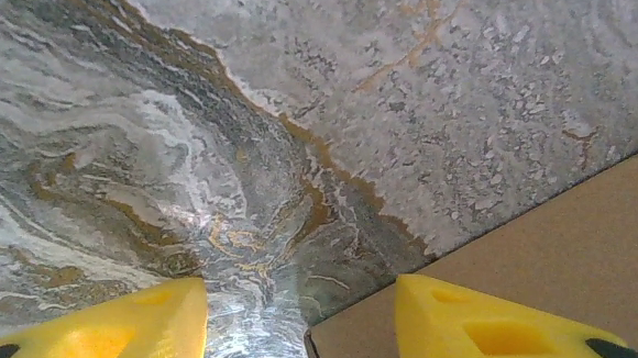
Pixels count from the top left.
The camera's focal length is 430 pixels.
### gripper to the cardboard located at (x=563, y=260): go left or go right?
right

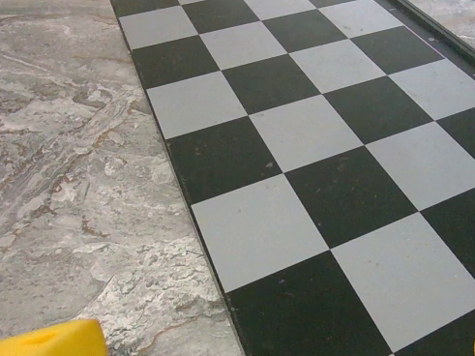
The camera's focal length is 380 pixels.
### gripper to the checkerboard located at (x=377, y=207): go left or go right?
right

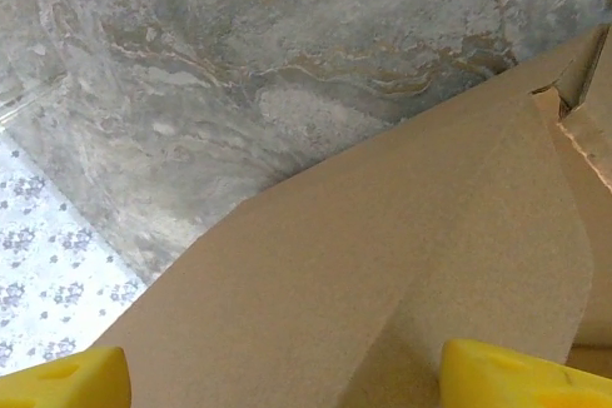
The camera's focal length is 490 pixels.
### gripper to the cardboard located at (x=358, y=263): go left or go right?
right

